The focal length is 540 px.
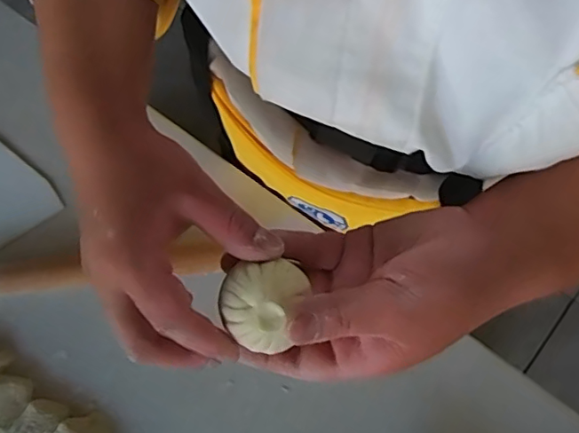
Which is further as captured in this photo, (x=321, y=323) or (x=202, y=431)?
(x=202, y=431)

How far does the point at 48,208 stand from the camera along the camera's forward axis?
1.551 feet

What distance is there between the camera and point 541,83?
0.21 meters

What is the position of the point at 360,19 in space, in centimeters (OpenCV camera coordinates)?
(2.9, -8.2, 22.3)

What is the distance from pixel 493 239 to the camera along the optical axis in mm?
271

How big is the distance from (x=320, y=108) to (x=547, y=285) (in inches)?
5.80

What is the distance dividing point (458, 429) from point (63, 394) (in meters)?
0.32

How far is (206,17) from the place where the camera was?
0.23 meters

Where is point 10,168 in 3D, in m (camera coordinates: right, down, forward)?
(-0.250, -0.043, 0.479)

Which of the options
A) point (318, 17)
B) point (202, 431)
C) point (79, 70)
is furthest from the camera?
point (202, 431)

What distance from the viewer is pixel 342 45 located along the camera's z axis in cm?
22.7

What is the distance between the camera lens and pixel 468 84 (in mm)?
234

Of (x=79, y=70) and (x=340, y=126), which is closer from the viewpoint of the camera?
(x=340, y=126)

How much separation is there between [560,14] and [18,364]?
17.69 inches

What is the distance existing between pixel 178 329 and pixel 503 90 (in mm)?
177

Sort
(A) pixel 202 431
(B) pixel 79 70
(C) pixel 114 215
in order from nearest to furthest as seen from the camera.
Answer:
(C) pixel 114 215
(B) pixel 79 70
(A) pixel 202 431

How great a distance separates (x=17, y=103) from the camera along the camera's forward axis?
0.52 m

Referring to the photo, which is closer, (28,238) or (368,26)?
(368,26)

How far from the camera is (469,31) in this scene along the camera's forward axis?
0.21 metres

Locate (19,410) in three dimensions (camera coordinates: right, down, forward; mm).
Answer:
(-211, 152, 422)

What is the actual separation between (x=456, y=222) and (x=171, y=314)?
0.493 feet

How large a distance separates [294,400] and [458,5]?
0.33 meters

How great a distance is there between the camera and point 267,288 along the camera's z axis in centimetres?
25.2
